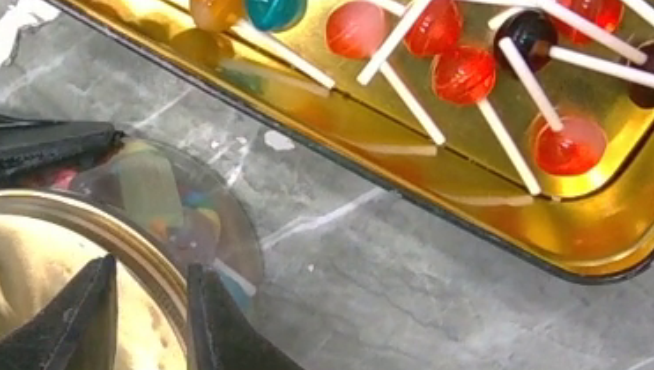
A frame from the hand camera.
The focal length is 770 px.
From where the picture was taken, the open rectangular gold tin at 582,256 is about 16 centimeters away.
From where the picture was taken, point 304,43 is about 20 centimeters away.
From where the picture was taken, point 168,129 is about 22 centimeters away.
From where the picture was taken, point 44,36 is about 21 centimeters away.
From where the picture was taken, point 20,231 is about 16 centimeters away.
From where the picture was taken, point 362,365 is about 23 centimeters away.
